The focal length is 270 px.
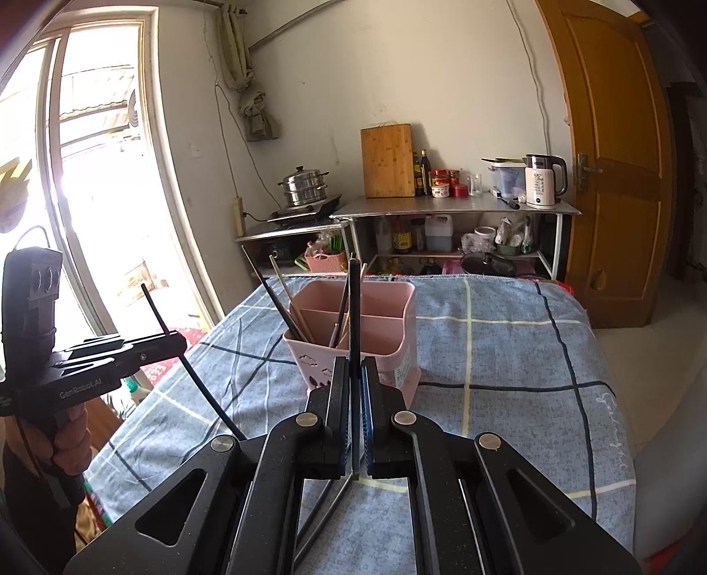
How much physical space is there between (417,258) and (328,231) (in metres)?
0.60

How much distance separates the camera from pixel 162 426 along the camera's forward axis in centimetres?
33.7

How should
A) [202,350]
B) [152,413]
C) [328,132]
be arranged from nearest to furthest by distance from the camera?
[152,413] → [202,350] → [328,132]

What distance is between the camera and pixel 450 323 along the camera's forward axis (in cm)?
45.3

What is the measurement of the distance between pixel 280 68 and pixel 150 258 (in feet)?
10.00

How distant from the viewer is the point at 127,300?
9.583ft

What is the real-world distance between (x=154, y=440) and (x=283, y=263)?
54.91 inches

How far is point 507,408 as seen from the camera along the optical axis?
0.28 meters

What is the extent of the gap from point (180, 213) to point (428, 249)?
1.44 metres

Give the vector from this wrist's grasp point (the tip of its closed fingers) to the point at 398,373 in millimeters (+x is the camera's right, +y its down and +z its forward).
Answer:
(49, 46, 151)

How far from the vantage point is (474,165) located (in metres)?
1.32

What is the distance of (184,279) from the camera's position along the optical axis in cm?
141.6

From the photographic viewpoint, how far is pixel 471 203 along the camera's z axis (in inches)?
45.58

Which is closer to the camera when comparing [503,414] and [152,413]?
[503,414]

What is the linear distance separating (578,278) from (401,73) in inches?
59.86

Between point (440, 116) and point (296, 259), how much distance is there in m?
1.19

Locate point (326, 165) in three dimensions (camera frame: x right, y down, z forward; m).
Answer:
(-0.163, -0.857, 1.621)

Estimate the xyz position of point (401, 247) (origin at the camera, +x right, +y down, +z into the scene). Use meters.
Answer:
(0.294, -0.296, 1.592)

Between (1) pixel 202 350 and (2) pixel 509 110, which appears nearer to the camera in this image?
(1) pixel 202 350

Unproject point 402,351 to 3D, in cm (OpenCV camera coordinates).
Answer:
(5.4, 5.8, 27.9)

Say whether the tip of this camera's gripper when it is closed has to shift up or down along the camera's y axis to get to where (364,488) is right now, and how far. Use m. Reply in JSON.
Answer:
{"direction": "down", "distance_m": 0.166}

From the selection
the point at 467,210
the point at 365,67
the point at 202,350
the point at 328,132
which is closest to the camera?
the point at 202,350

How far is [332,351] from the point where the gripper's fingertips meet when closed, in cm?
16.4

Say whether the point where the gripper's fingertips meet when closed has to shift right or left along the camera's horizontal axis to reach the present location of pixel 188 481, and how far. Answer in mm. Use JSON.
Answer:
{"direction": "left", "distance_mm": 45}

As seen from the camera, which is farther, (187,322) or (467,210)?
(187,322)

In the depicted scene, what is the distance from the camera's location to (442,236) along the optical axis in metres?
1.46

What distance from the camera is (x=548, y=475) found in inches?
7.15
